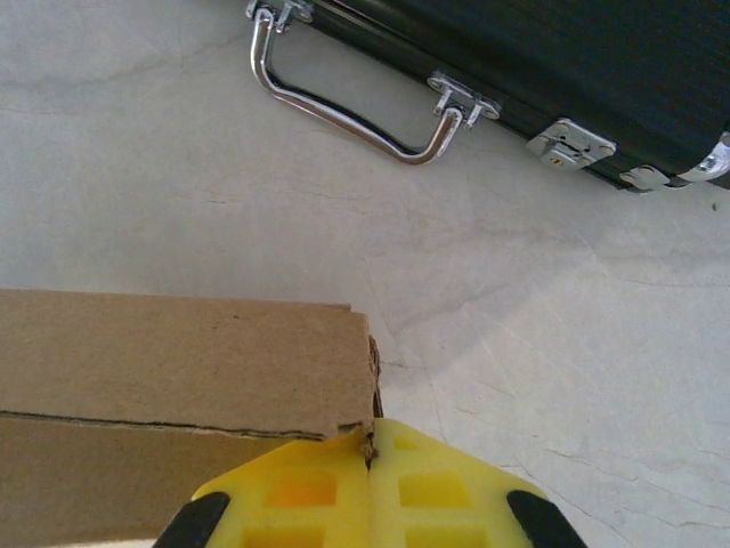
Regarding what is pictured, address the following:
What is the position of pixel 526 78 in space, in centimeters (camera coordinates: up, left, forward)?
(7.6, -6.4, 17.0)

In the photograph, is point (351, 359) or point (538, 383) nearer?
point (351, 359)

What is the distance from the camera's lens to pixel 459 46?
6.76 inches

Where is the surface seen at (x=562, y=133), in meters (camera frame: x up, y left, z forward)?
(0.059, -0.085, 0.186)

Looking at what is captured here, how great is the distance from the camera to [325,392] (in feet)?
0.259

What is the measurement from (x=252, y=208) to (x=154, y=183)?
0.052 m

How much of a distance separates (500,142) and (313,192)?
3.90 inches

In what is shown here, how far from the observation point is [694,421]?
0.232m

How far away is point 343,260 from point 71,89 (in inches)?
6.53

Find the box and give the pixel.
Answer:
(171,354)

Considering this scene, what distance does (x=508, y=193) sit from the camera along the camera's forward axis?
0.229 meters

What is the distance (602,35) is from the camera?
162mm

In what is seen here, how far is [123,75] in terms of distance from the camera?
0.228 m

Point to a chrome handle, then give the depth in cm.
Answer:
(354, 120), 21.8 cm

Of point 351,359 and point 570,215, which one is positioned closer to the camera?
point 351,359

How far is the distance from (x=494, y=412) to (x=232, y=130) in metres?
0.199

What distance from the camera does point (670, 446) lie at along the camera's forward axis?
23.3 centimetres

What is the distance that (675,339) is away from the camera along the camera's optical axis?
0.231m
